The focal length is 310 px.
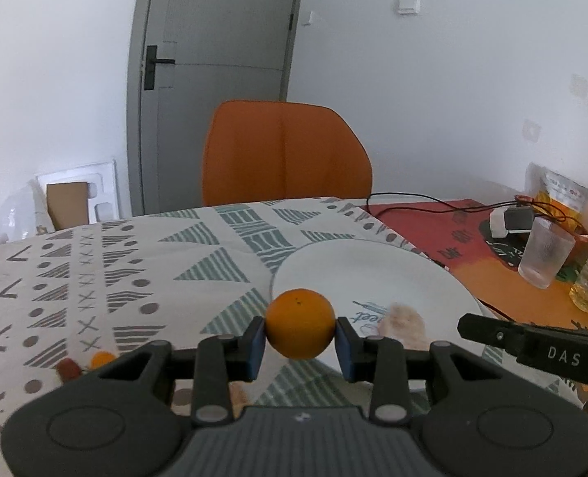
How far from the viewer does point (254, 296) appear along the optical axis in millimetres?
293

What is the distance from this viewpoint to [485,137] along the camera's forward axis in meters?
0.710

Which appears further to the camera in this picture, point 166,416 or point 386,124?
point 386,124

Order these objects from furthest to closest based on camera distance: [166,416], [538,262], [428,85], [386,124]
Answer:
1. [386,124]
2. [428,85]
3. [538,262]
4. [166,416]

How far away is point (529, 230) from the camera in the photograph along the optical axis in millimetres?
487

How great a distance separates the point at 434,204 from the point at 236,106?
0.521 m

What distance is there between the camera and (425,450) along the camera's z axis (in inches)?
1.73

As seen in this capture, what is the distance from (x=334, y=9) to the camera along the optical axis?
1.144 meters

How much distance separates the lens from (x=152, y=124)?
134.6 cm

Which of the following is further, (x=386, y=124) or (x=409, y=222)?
(x=386, y=124)

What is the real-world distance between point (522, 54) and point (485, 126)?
0.256 metres

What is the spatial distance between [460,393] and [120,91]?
1626 millimetres

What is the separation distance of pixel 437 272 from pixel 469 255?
7.59 inches

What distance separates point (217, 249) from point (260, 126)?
461 mm

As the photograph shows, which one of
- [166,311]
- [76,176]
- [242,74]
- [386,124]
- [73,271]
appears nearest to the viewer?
[166,311]

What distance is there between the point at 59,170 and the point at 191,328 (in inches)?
59.39

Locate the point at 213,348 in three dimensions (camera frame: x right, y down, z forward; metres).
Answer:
(-0.026, 0.035, 0.090)

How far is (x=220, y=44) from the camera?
1309 millimetres

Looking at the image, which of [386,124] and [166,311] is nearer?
[166,311]

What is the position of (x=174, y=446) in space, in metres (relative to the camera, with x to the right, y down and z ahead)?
(-0.023, 0.040, 0.045)

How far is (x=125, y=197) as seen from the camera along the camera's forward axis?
4.714 ft

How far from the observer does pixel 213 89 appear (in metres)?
1.418

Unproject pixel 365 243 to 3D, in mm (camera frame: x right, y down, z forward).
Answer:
(82, 5, 345)
